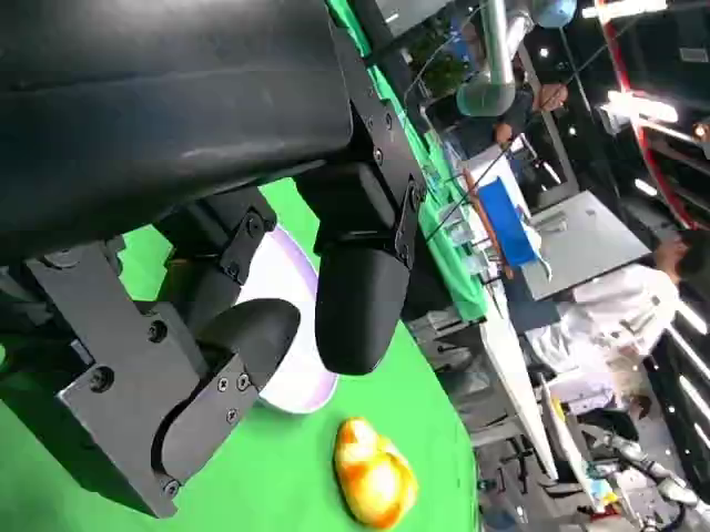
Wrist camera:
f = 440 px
Question: What distance separates the surface at column 604, row 30 from the camera? Reply in plain English.
Answer: Its depth is about 465.3 centimeters.

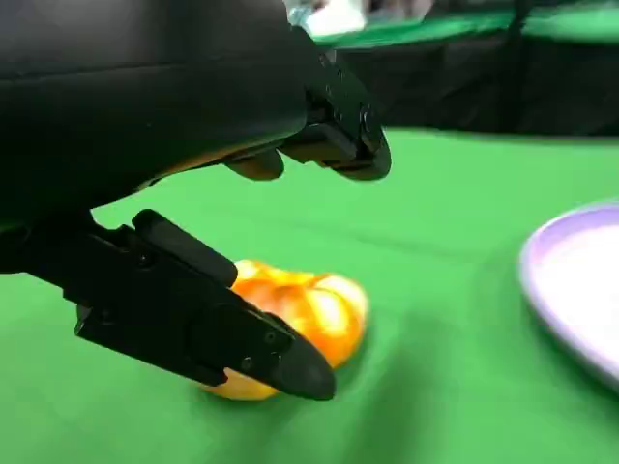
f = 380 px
Question: What distance separates the lilac plate @ column 580, row 280 from the camera? Reply in plain English.
Answer: Its depth is about 22.8 centimeters.

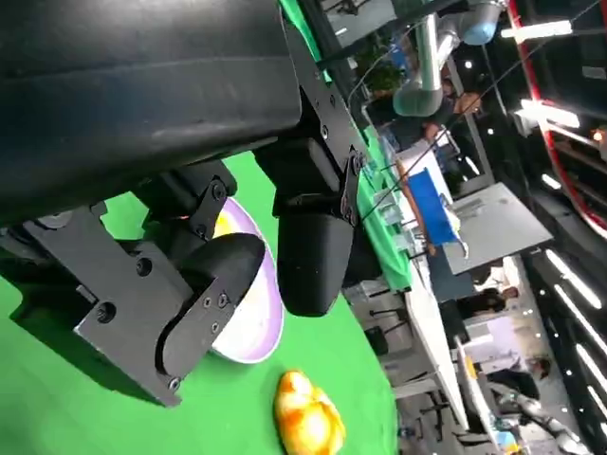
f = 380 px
Question: What distance separates the plate @ column 258, row 321 from the camera? Reply in plain English.
Answer: Its depth is about 43.6 centimeters.

